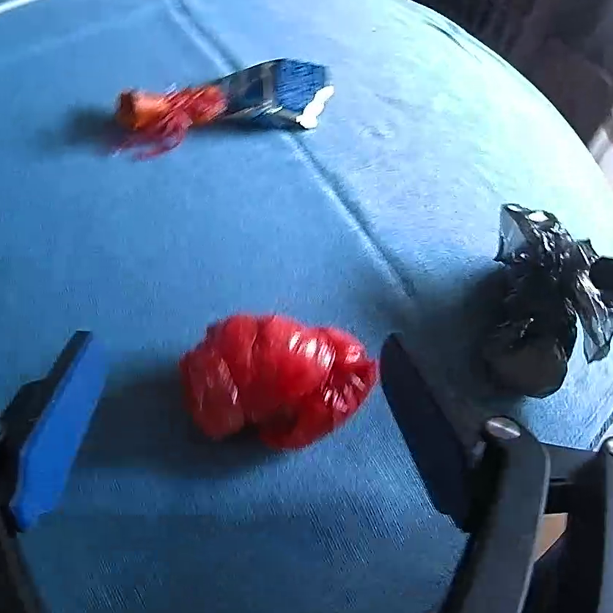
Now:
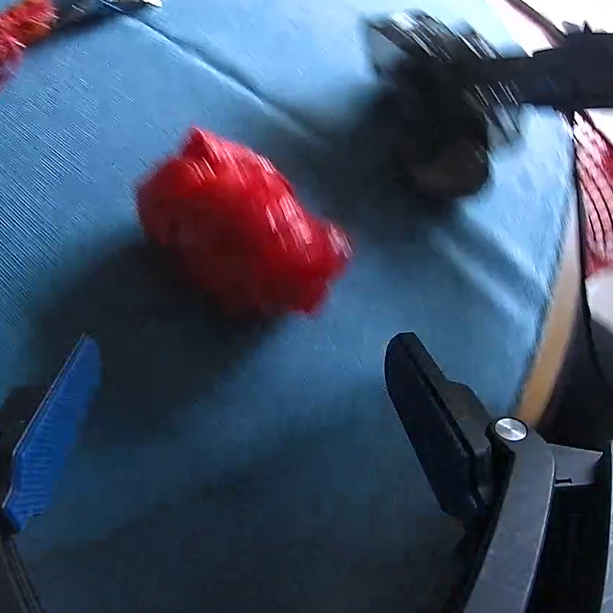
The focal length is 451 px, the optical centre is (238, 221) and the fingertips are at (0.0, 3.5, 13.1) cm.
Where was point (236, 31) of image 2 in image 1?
[372, 173]
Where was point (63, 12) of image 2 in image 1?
[230, 108]
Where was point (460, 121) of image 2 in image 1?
[551, 321]
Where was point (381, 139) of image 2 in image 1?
[471, 318]
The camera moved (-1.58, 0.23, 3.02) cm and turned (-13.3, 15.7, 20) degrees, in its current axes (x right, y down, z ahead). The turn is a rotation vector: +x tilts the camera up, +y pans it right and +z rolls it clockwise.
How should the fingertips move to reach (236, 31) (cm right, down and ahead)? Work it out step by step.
In image 1: (372, 173)
Lens distortion: too large to triangulate
Depth ≈ 26.0 cm
Right of the camera ≈ -0.2 cm
Down from the camera ≈ -11.7 cm
From the fingertips = (right, down, depth) - fingertips = (-0.2, -11.7, 26.0) - (0.0, 3.5, 13.1) = (-0.2, -15.2, 12.9) cm
If I closed now, would that point be between the fingertips? no
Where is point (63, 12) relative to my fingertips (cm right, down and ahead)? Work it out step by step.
In image 1: (230, 108)
Lens distortion: too large to triangulate
Depth ≈ 23.1 cm
Right of the camera ≈ -10.4 cm
Down from the camera ≈ -12.4 cm
From the fingertips = (right, down, depth) - fingertips = (-10.4, -12.4, 23.1) - (0.0, 3.5, 13.1) = (-10.4, -15.9, 10.0) cm
If I closed now, would that point be between the fingertips? no
